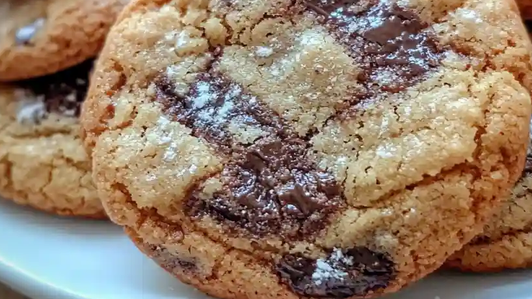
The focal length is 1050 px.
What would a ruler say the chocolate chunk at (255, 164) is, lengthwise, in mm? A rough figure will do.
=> 43 mm
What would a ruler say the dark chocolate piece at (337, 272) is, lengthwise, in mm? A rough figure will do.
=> 22 mm
